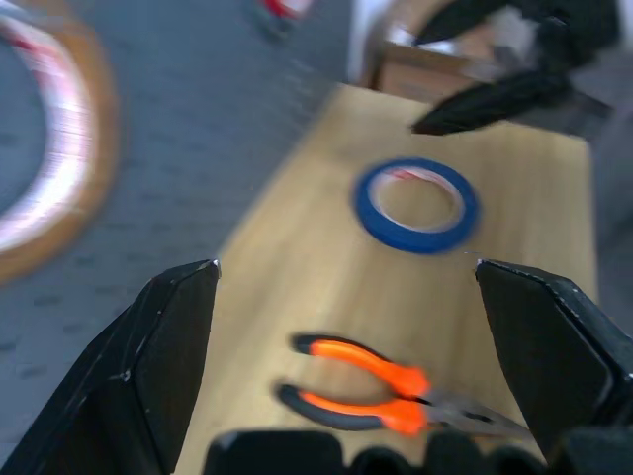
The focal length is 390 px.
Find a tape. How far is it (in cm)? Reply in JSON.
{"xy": [440, 237], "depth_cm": 32.2}
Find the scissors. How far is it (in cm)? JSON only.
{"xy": [420, 406], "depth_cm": 23.6}
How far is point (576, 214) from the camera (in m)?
0.34
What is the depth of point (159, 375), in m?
0.07
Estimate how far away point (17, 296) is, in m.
0.16
